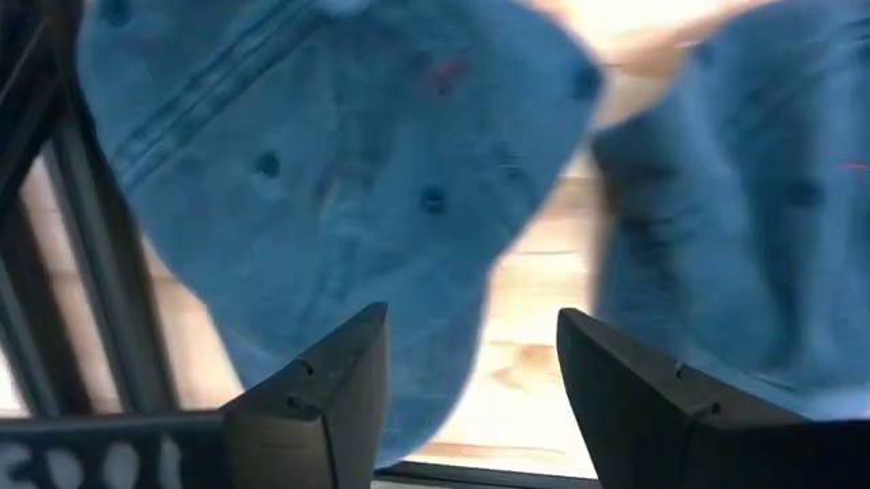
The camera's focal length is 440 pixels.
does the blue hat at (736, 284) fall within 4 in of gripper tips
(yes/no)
No.
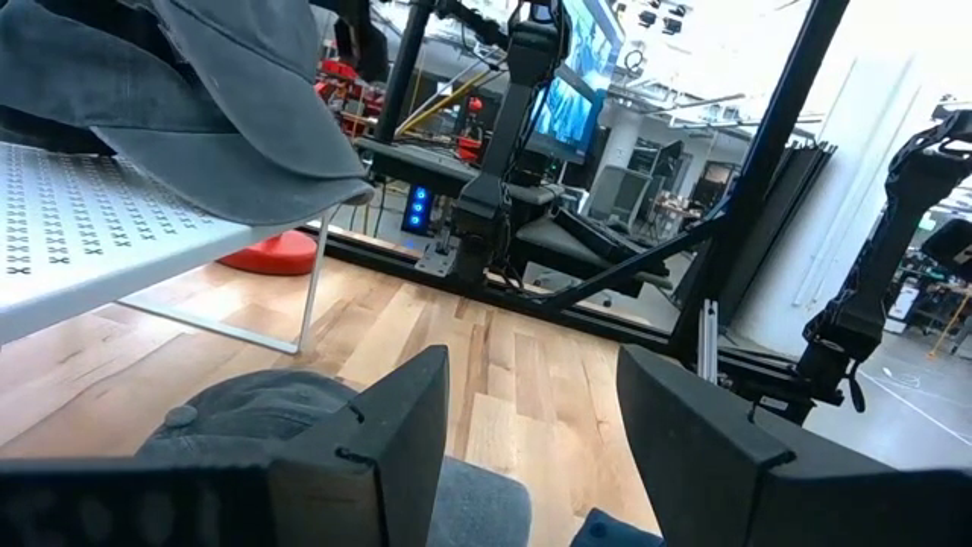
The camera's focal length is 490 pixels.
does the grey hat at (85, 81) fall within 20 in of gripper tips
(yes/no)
Yes.
